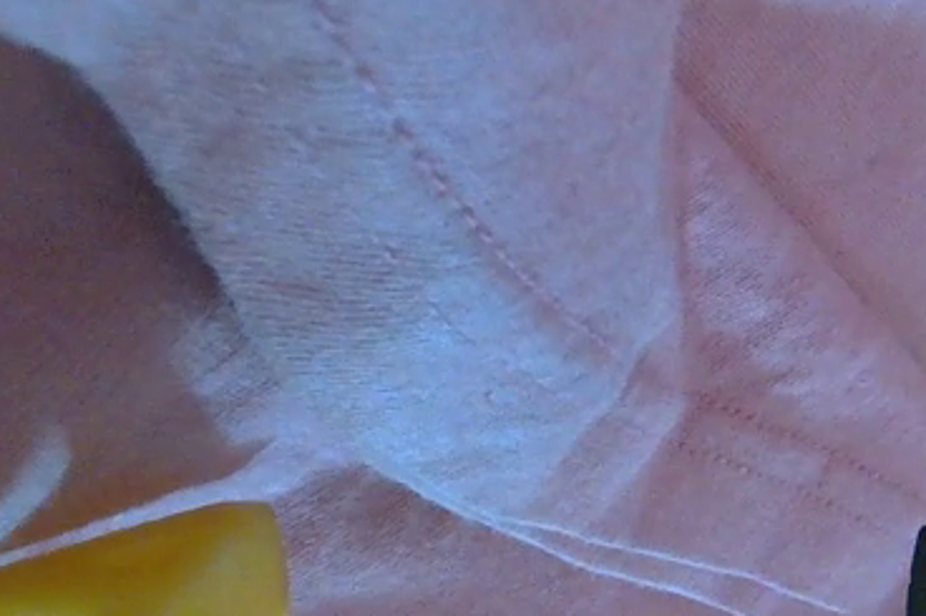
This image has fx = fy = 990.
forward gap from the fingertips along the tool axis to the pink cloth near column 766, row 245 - 5 cm
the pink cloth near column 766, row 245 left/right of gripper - right
